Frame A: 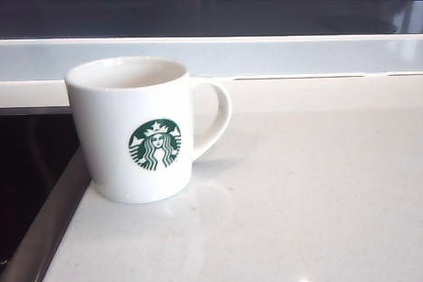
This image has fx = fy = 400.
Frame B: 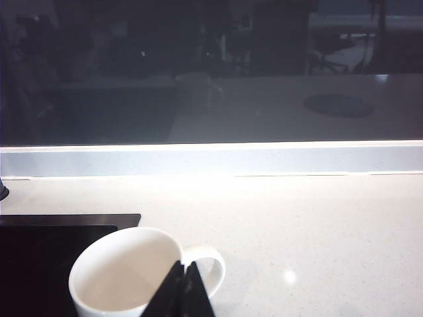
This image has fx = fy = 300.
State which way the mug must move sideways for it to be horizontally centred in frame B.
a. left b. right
b
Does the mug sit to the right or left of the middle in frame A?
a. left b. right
a
